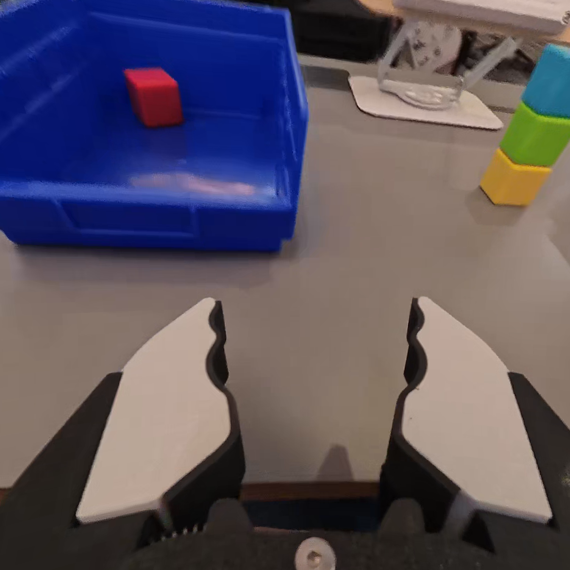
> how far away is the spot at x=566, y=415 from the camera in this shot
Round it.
7 inches
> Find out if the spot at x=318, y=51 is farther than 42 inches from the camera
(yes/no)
yes
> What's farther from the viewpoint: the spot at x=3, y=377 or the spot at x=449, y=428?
the spot at x=3, y=377
